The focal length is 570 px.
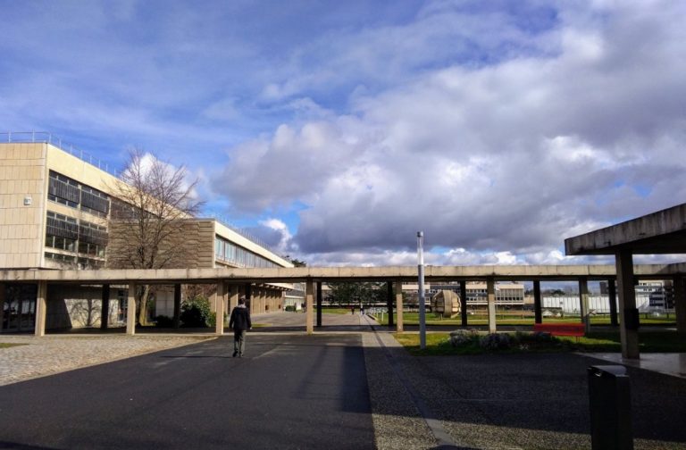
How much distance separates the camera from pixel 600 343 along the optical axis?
20625 mm

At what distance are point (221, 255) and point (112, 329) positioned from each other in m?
18.0

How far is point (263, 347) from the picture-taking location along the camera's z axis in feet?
69.3

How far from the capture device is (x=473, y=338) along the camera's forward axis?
1980cm

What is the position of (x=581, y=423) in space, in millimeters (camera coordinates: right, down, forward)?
(3182, 2656, 7680)

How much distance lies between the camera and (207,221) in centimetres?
5069

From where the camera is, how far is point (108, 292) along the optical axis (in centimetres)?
3800

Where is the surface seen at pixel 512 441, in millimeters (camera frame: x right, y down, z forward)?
(2001, 2561, 6793)

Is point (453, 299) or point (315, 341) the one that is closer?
point (315, 341)

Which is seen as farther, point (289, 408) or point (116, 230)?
point (116, 230)

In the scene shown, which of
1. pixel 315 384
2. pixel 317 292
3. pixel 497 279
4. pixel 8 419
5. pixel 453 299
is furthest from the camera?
pixel 453 299

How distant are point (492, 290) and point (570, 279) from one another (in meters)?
7.27

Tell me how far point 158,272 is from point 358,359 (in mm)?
16160

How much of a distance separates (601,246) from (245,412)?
11095 millimetres

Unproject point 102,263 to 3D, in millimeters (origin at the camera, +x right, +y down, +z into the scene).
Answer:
(-18605, 3003, 44406)

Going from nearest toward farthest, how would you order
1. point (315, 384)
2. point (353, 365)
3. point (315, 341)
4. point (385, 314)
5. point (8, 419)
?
point (8, 419)
point (315, 384)
point (353, 365)
point (315, 341)
point (385, 314)

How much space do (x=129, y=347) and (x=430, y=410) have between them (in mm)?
16452

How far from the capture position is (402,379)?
12227mm

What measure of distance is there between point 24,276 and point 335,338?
16.5m

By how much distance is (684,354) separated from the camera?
55.4 ft

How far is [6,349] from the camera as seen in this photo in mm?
21609

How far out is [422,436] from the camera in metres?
7.08

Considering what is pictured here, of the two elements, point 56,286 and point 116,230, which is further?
point 116,230
